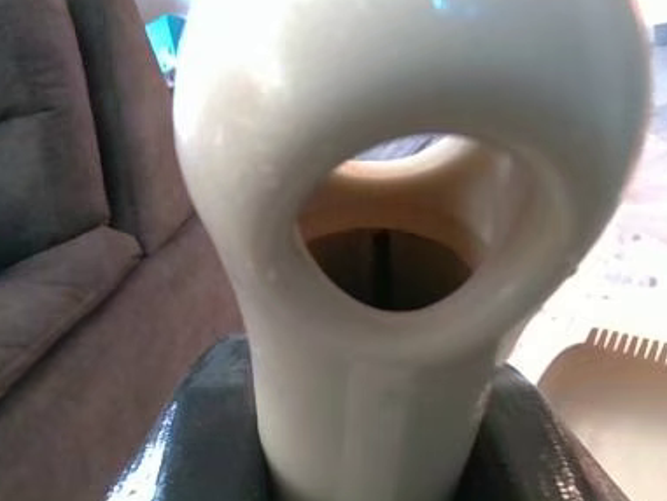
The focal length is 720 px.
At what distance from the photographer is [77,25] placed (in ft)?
3.211

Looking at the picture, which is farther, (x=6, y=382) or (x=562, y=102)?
(x=6, y=382)

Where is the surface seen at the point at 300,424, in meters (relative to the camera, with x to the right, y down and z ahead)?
(-0.003, 0.015, 0.062)

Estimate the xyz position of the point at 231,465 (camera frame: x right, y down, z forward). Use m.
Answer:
(-0.009, 0.019, 0.062)

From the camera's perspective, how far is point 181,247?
3.518ft

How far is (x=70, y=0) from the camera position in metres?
0.982

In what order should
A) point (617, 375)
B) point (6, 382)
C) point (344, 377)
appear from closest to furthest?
point (344, 377) → point (617, 375) → point (6, 382)

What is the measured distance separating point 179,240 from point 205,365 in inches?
40.20

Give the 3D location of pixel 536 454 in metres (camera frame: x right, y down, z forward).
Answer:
(0.019, 0.019, 0.067)

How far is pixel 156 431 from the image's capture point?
6.9 cm

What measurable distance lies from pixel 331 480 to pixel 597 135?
0.124 feet

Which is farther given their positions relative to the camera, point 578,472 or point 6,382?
point 6,382

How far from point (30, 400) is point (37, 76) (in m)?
0.411

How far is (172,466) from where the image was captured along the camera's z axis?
62mm

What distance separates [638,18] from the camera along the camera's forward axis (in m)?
0.064

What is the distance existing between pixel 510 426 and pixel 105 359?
3.003 feet

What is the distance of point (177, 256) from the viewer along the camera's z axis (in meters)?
1.061

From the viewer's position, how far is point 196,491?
5.9 centimetres

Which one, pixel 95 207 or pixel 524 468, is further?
pixel 95 207

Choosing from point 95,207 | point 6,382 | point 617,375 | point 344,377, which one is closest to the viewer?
point 344,377

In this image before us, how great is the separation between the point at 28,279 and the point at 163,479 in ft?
2.975

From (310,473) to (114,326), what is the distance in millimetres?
925

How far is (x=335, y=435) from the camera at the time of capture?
0.199 feet
